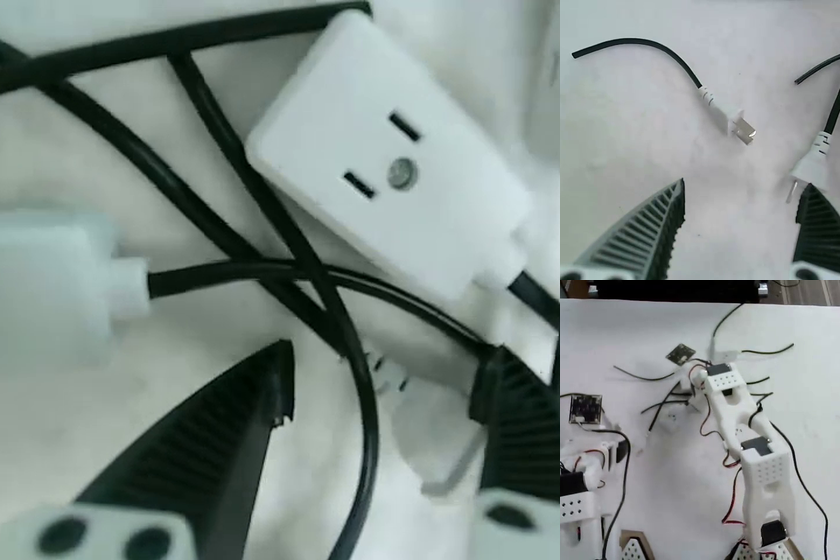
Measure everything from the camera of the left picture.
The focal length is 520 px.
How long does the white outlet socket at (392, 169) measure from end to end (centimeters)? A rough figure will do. 5 cm
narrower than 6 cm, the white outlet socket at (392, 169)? yes
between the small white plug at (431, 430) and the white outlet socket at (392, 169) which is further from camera the small white plug
